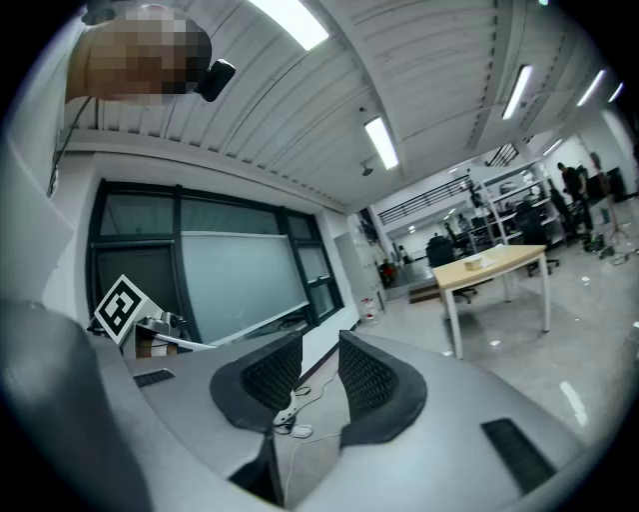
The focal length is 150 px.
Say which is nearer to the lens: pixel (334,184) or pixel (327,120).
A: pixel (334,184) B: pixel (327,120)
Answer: B: pixel (327,120)
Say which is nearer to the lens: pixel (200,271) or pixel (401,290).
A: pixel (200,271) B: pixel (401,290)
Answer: A: pixel (200,271)
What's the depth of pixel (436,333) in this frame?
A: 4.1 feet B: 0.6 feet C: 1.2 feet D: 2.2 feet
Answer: A: 4.1 feet
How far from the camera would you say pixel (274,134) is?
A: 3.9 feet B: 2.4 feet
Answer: A: 3.9 feet
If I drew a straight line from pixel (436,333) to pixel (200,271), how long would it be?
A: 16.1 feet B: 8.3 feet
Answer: B: 8.3 feet
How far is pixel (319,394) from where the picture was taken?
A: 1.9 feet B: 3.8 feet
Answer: B: 3.8 feet
